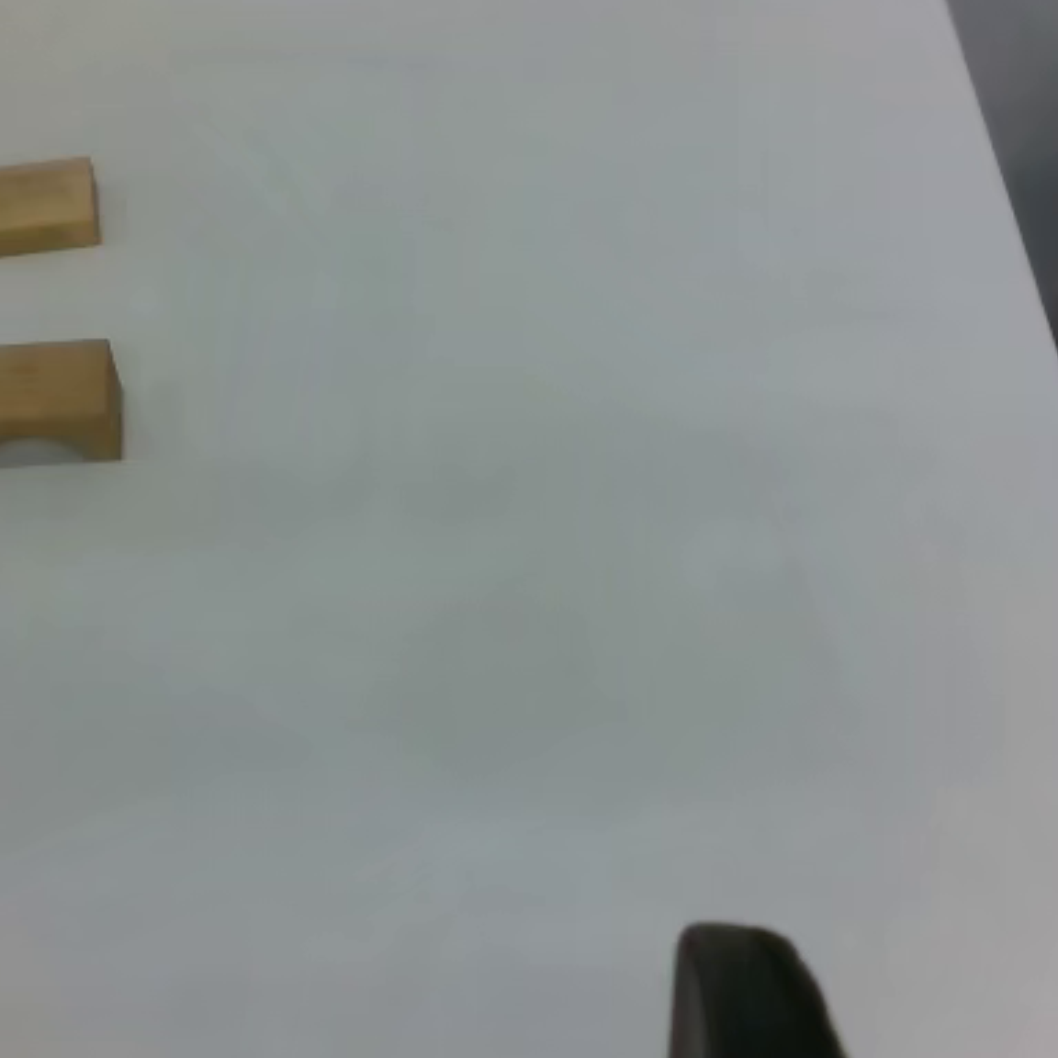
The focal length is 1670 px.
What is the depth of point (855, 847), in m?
0.48
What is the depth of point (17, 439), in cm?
55.5
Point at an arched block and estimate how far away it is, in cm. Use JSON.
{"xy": [20, 403], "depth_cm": 53.5}
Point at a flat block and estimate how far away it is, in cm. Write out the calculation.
Position in the image: (9, 213)
Edges: (3, 165), (13, 256)
Apparent size = √((13 − 3)² + (256 − 165)²) = 92 px
Real size ≈ 3.3 cm
Distance from the camera = focal length × real size / apparent size = 1670 × 3.3 / 92 = 59.9 cm
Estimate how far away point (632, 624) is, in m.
0.52
